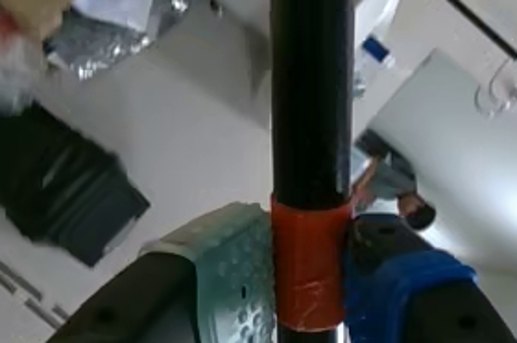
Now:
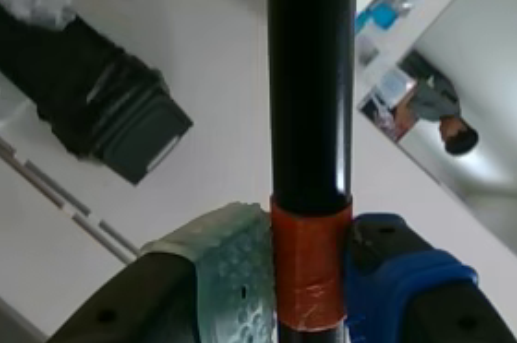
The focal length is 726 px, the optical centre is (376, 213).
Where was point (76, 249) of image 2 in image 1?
[27, 335]
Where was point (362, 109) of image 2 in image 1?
hidden
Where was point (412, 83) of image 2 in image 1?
[369, 162]
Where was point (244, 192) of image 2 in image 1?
hidden
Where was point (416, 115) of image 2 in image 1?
[374, 193]
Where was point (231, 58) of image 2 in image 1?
[189, 139]
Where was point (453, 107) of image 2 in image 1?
[410, 185]
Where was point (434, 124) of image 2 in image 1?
[392, 202]
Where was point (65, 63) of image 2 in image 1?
[21, 147]
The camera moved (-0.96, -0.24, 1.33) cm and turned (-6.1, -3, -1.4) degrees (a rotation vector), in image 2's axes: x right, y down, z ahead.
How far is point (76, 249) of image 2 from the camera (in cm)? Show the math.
Match in image 1: (27, 335)
Lens distortion: small
With the camera's turn undone = (27, 335) rotated by (6.1, 3, 1.4) degrees = (74, 247)
Parallax in x = 74 - 76 = -2 px, too small to triangulate
Depth by eye ≈ 221.3 cm
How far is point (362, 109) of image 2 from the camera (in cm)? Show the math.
Match in image 1: hidden, so can't triangulate
Depth by eye ≈ 222.8 cm
